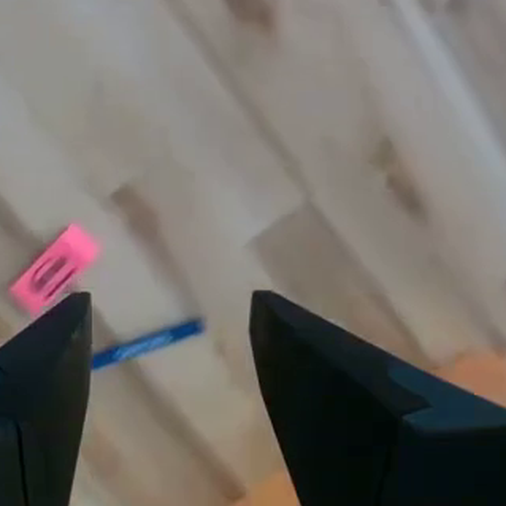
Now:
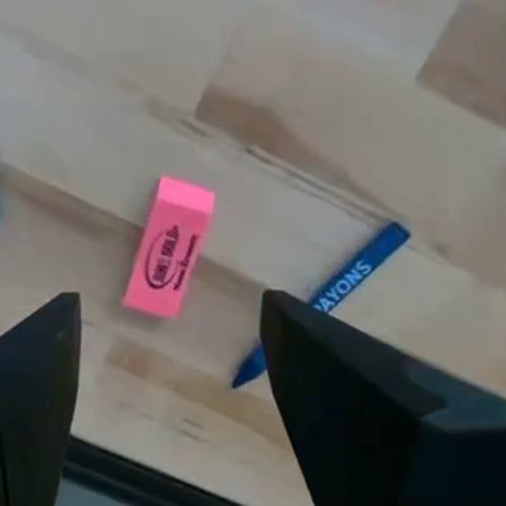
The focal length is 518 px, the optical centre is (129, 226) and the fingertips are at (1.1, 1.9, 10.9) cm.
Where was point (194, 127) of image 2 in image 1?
[106, 204]
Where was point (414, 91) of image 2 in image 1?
[242, 250]
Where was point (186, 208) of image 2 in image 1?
[77, 250]
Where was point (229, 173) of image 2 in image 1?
[113, 240]
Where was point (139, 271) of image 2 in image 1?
[29, 275]
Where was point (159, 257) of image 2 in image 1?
[45, 272]
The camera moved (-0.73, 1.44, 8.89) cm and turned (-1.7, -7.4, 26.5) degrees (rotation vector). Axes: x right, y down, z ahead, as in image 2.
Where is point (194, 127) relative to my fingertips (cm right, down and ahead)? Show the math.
Same point in image 1: (106, 204)
Lens distortion: small
Corrected for the turn = (106, 204) rotated by (1.7, 7.4, -26.5) degrees = (160, 186)
Parallax in y = 186 - 127 = 59 px
Pixels from centre = 186 - 226 = -40 px
Depth = (focal length * move down - pixels from centre * move ahead) / parallax = (518 * 1.44 - (-40) * 8.89) / 59 = (745.92 - (-355.6)) / 59 = 1101.52 / 59 = 18.7 cm
Right of the camera = (x - centre x) * depth / focal length = (194 - 129) * 18.7 / 518 = 2.3 cm
Down from the camera = (y - centre y) * depth / focal length = (127 - 226) * 18.7 / 518 = -3.6 cm
Offset = (right, down, depth) - fingertips = (2.3, -3.6, 18.7) - (1.1, 1.9, 10.9) = (1.2, -5.5, 7.8) cm
Is that point where the fingertips would close? no
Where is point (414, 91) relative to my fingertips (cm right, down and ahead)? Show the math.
Same point in image 1: (242, 250)
Lens distortion: small
Corrected for the turn = (242, 250) rotated by (1.7, 7.4, -26.5) degrees = (307, 165)
Parallax in x = 307 - 414 = -107 px
Pixels from centre = 307 - 129 = 178 px
Depth = (focal length * move right - pixels from centre * move ahead) / parallax = (518 * (-0.73) - 178 * 8.89) / (-107) = (-378.14 - 1582.42) / (-107) = -1960.56 / (-107) = 18.3 cm
Right of the camera = (x - centre x) * depth / focal length = (414 - 129) * 18.3 / 518 = 10.1 cm
Down from the camera = (y - centre y) * depth / focal length = (91 - 226) * 18.3 / 518 = -4.8 cm
Offset = (right, down, depth) - fingertips = (10.1, -4.8, 18.3) - (1.1, 1.9, 10.9) = (9.0, -6.7, 7.4) cm
Is that point where the fingertips would close? no
